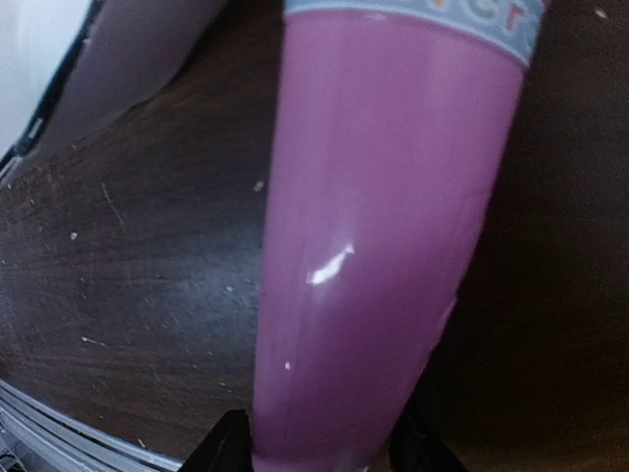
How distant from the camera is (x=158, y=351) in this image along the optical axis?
0.117 meters

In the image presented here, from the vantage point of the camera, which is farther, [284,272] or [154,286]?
[154,286]

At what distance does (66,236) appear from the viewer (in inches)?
4.68

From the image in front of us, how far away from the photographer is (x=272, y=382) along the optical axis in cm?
6.3

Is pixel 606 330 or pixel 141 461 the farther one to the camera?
pixel 141 461

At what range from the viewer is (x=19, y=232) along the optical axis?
13.6 centimetres

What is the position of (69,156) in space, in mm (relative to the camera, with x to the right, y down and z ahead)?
(-90, -29, 105)

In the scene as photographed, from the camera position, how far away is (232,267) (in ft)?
0.306

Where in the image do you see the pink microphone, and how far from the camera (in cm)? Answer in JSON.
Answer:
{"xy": [383, 251], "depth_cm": 4.8}

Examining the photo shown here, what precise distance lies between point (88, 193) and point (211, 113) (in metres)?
0.061

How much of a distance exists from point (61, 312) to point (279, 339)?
14.3 centimetres

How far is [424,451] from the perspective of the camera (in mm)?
67

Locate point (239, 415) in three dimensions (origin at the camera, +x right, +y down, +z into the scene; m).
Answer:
(-0.021, 0.049, 0.087)

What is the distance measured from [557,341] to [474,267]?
0.031 metres

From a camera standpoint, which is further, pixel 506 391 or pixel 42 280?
pixel 42 280

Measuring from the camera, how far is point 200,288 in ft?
0.327

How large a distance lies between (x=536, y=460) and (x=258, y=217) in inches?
4.46

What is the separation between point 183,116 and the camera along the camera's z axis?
0.085m
